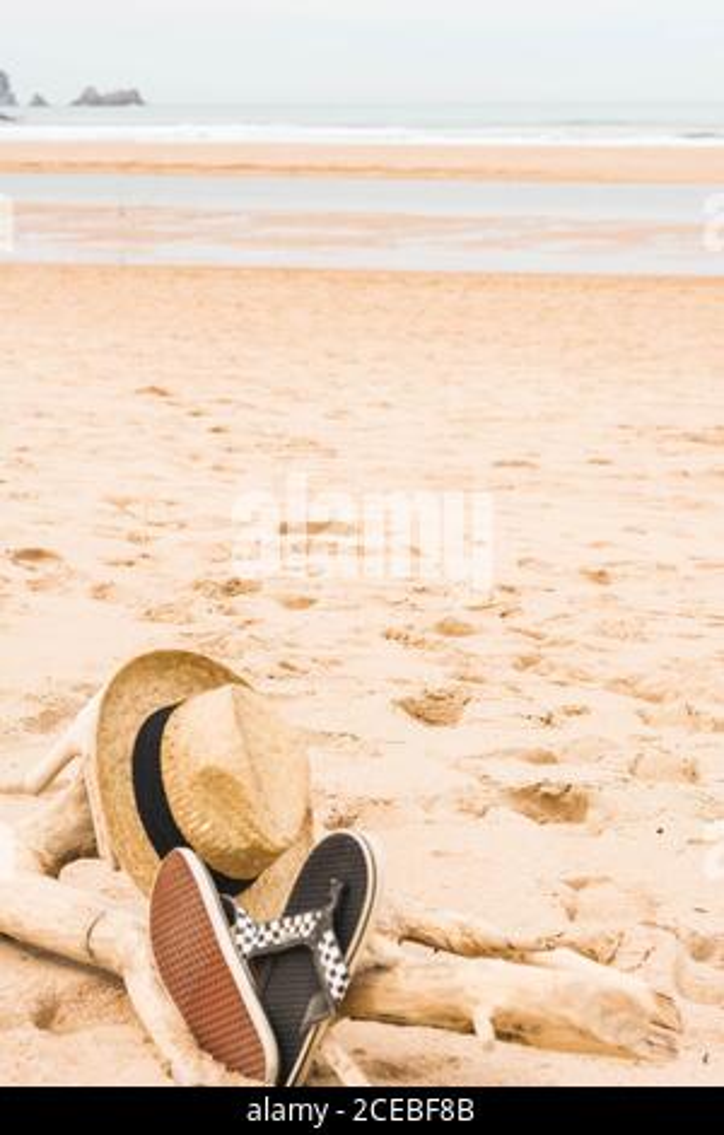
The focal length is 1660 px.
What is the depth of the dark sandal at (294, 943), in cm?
259.4
